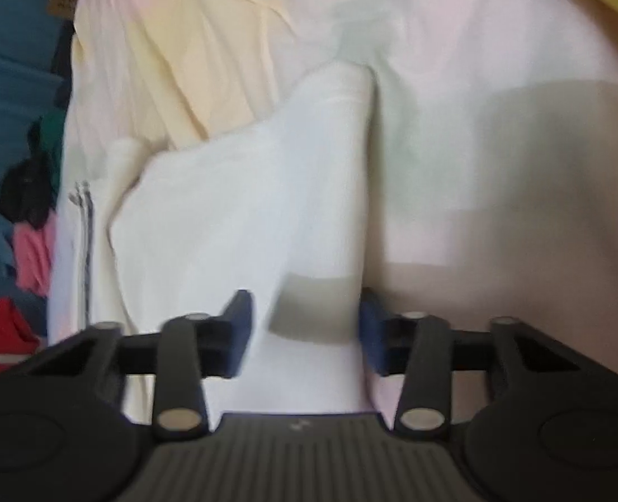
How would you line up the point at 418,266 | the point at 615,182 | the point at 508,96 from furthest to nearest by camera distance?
the point at 418,266, the point at 508,96, the point at 615,182

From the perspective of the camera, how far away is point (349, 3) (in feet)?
0.631

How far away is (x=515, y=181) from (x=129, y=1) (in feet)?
1.695

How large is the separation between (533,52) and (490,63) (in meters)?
0.018

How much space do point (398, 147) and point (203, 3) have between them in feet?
0.839

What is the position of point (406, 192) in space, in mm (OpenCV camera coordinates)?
(39, -23, 163)

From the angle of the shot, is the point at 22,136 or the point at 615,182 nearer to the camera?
the point at 615,182

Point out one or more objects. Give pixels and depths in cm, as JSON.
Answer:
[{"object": "pastel bedsheet", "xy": [490, 167], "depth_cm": 13.9}]

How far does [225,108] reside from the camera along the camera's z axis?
11.28 inches

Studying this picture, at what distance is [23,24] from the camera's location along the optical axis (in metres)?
1.301

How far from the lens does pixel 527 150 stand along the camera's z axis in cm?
12.9

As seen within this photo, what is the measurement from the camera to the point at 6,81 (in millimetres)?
1300

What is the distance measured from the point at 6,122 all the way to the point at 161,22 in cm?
149.4

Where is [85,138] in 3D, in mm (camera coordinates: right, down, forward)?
(-321, -155, 521)

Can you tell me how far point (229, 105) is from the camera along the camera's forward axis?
0.929ft

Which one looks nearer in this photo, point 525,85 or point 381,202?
point 525,85

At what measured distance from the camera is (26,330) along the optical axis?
3.948 ft

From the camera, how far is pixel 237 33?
27.1 centimetres
